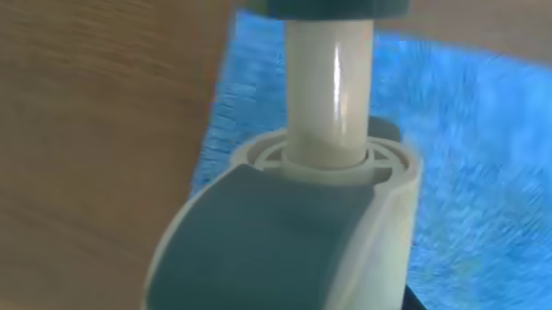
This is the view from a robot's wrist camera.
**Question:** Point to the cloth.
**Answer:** (537, 200)

